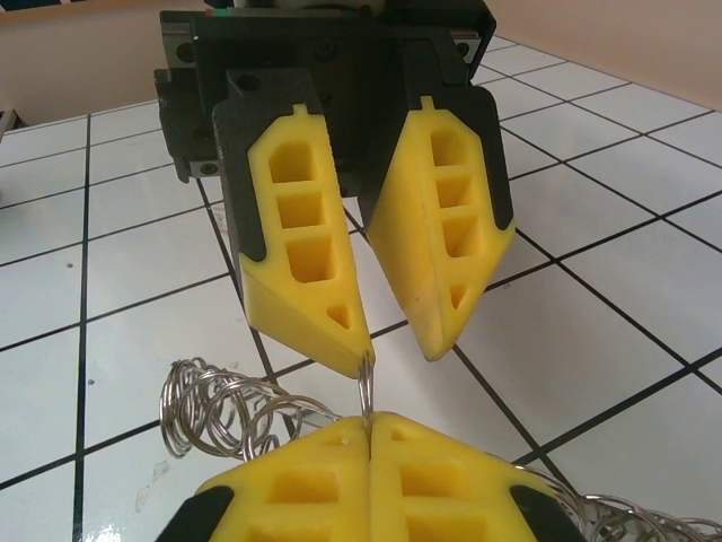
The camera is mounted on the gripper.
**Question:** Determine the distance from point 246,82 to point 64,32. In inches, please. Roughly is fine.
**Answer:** approximately 25 inches

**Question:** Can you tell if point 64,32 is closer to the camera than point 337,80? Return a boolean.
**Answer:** false

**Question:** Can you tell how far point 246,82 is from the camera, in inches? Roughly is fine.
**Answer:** approximately 4 inches

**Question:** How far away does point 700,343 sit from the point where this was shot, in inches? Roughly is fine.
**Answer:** approximately 10 inches

